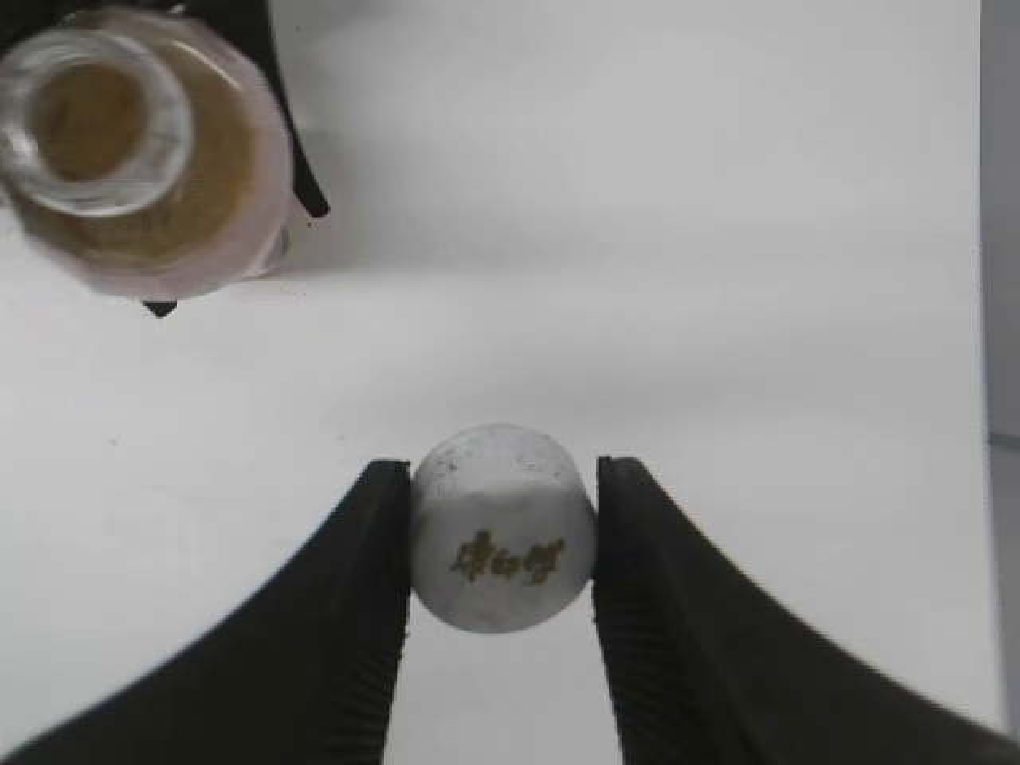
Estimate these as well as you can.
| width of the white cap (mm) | 26 |
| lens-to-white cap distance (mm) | 107 |
